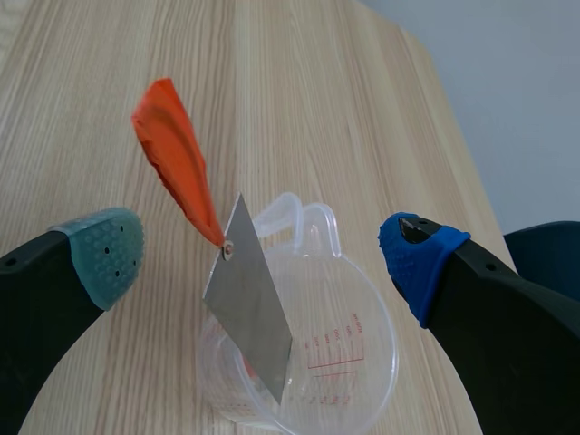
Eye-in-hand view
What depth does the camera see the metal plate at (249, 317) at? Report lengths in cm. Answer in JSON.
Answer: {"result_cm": 15.0}
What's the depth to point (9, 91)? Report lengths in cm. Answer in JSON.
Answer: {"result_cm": 22.8}
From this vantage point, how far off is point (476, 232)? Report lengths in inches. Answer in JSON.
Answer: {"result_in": 18.1}
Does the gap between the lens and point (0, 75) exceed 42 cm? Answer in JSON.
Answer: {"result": false}
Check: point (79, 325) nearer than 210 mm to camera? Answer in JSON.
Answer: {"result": true}
